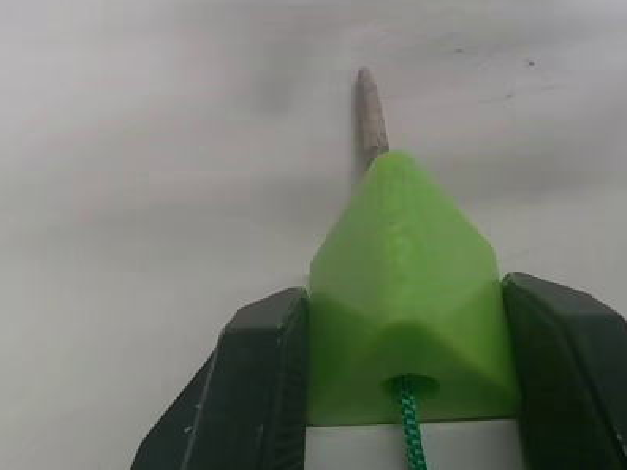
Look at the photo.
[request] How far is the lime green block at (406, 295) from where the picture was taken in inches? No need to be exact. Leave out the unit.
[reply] 3
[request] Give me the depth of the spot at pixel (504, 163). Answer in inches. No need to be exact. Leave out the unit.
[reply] 5
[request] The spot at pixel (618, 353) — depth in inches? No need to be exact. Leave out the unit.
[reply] 3
